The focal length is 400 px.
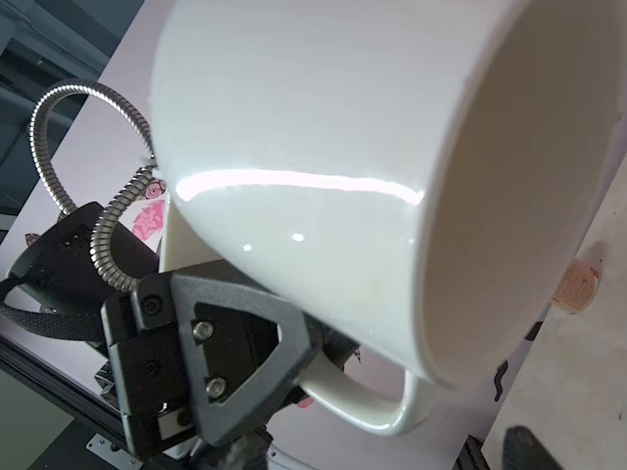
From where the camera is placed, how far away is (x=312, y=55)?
61 mm

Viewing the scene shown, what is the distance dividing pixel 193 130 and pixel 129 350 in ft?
0.387

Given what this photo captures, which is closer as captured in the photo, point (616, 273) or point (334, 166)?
point (334, 166)

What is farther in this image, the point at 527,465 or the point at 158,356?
the point at 158,356

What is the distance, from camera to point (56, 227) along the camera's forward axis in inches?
9.37

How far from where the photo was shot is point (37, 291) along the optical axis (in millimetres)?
239

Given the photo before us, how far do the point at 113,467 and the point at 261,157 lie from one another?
99.6 centimetres

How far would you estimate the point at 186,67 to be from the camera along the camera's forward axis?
0.082 meters

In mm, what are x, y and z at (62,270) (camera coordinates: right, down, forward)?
(-128, 17, 236)

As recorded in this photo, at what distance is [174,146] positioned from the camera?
9.1cm

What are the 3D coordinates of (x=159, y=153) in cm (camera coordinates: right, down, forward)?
(-3.4, -1.8, 9.8)

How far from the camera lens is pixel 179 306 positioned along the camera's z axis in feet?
0.559

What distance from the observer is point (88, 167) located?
844 mm

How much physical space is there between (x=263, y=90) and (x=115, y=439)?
0.852 m

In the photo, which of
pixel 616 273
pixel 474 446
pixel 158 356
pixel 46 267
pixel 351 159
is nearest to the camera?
pixel 351 159

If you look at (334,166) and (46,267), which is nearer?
(334,166)

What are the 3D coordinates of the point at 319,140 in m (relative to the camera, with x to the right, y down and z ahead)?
(0.001, -0.013, 0.060)

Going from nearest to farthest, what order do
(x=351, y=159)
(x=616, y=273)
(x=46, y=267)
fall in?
(x=351, y=159) < (x=46, y=267) < (x=616, y=273)

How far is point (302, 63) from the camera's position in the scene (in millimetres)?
62

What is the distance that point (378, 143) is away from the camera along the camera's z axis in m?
0.052

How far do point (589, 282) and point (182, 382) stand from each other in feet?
1.792

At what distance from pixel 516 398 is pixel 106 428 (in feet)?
2.287

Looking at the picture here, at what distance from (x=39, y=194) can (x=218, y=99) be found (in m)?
0.927
